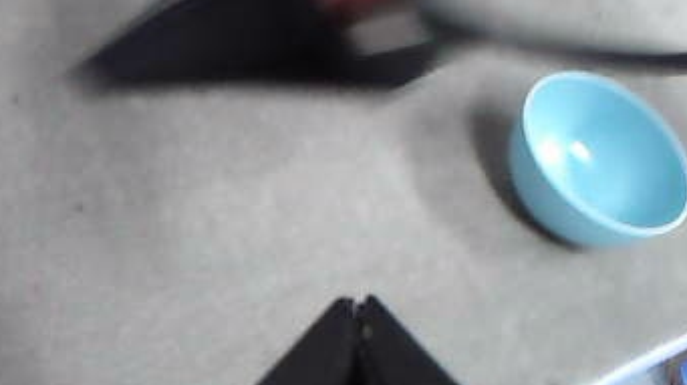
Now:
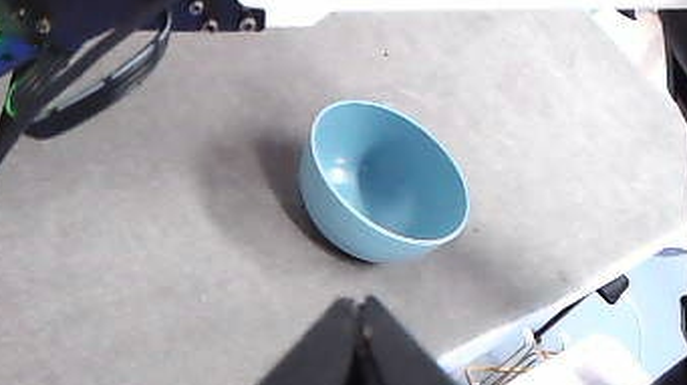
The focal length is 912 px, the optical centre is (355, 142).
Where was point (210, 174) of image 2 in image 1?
[418, 147]
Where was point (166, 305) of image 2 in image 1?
[376, 282]
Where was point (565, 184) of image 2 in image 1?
out of view
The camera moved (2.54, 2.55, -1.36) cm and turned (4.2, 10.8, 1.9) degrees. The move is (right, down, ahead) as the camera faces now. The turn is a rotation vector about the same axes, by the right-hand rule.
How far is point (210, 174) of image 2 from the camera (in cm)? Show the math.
In image 1: (418, 147)
Lens distortion: small
Without the rotation = (418, 147) rotated by (-4.2, -10.8, -1.9) degrees = (247, 215)
Shift in y = 215 - 174 = 41 px
Pixels from centre = 215 - 142 = 73 px
Depth = (focal length * move down - pixels from centre * move ahead) / shift = (912 * 2.55 - 73 * (-1.36)) / 41 = (2325.6 - (-99.28)) / 41 = 2424.88 / 41 = 59.1 cm
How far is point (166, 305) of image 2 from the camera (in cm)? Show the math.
In image 1: (376, 282)
Lens distortion: small
Without the rotation = (376, 282) rotated by (-4.2, -10.8, -1.9) degrees = (208, 356)
Shift in y = 356 - 305 = 51 px
Pixels from centre = 356 - 142 = 214 px
Depth = (focal length * move down - pixels from centre * move ahead) / shift = (912 * 2.55 - 214 * (-1.36)) / 51 = (2325.6 - (-291.04)) / 51 = 2616.64 / 51 = 51.3 cm
